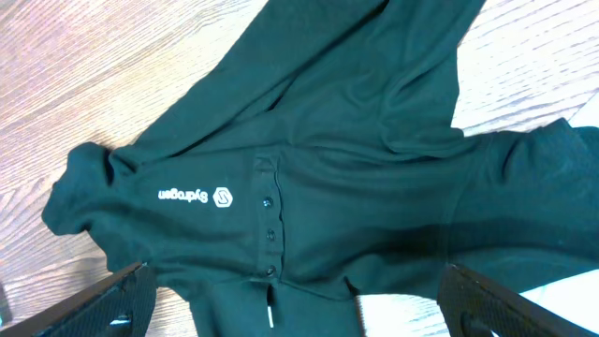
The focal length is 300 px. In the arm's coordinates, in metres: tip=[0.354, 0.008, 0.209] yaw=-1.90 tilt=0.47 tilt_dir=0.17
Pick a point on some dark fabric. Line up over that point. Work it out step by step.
Dark fabric: at (377, 197)
Going straight down, the gripper lands at: (349, 199)
Error right in the image ≈ 0.027 m
Error up in the image ≈ 0.002 m
Image right, in the arm's axes = (cos(yaw), sin(yaw)) = (cos(-1.90), sin(-1.90)) = (-0.323, -0.946)
Image up, in the arm's axes = (-sin(yaw), cos(yaw)) = (0.946, -0.323)
Move = error right × image right + error up × image up = 0.027 × (-0.323, -0.946) + 0.002 × (0.946, -0.323) = (-0.007, -0.026) m
Goal = tip + move = (0.354, 0.008) + (-0.007, -0.026) = (0.347, -0.018) m
Length of the move = √((-0.007)² + (-0.026)²) = 0.027 m
Already lined up (within 0.02 m)? 0.027 ≥ 0.02, so no
